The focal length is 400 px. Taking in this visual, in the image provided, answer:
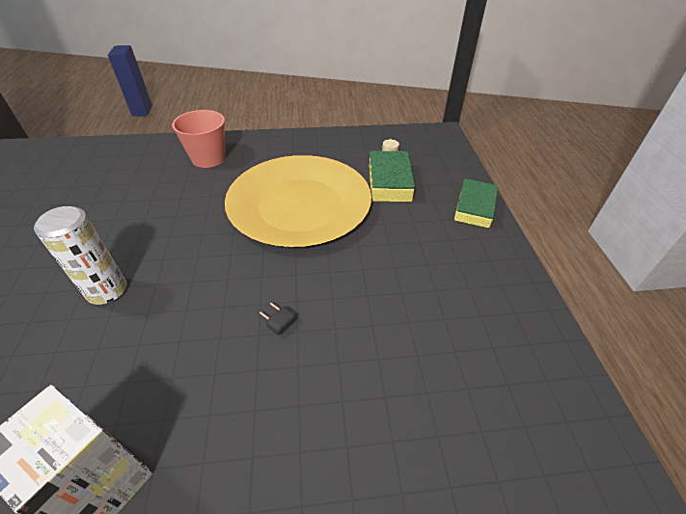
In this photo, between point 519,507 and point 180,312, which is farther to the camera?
point 180,312

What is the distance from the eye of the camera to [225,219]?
67.0 centimetres

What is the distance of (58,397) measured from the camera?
338 mm

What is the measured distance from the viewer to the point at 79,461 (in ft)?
1.028

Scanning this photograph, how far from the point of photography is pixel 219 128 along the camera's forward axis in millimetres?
727

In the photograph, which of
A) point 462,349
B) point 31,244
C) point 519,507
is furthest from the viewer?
point 31,244

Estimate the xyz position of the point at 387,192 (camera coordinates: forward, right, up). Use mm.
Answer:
(688, 78, 113)

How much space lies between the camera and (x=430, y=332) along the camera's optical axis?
1.706 feet

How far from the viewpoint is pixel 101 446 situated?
327mm

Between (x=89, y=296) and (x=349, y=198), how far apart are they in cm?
41.2

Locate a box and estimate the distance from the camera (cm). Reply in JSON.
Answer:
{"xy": [59, 466], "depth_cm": 30.2}

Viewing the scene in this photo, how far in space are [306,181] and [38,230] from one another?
0.408 m

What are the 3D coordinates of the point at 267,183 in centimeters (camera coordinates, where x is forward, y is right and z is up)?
(72.6, -13.5, 13.4)

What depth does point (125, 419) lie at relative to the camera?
44.3 cm

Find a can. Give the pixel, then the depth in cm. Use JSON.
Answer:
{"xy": [81, 254], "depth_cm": 48.2}

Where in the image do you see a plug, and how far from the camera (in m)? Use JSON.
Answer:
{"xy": [280, 319], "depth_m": 0.514}

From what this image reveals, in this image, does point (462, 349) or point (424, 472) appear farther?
point (462, 349)

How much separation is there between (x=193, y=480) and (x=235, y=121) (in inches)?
93.90

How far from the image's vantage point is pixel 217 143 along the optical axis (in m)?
0.743

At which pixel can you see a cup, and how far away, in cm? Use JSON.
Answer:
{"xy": [202, 144], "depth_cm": 72.6}

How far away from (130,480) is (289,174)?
1.727 feet
